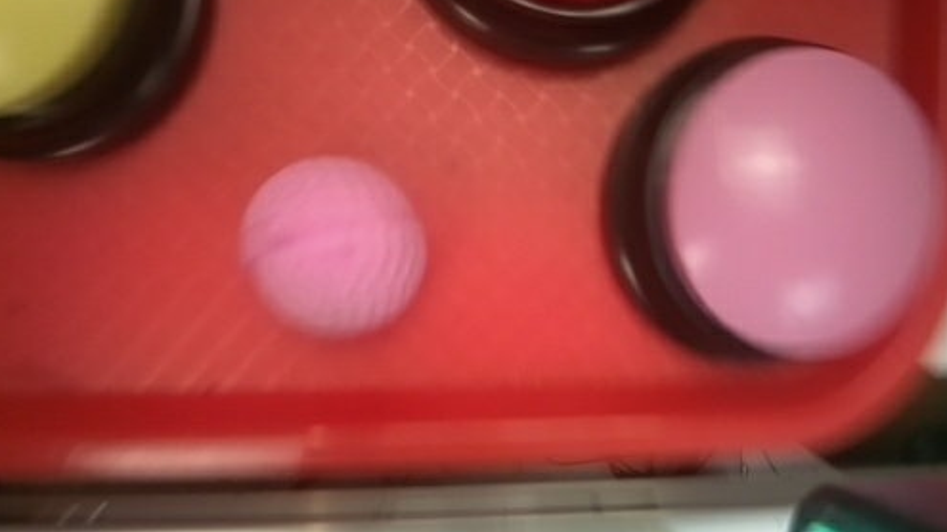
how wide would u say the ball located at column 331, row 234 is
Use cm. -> around 3.8 centimeters
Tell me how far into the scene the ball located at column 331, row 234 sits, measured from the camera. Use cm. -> around 13.0 centimeters
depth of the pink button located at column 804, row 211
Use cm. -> around 14.7 centimeters
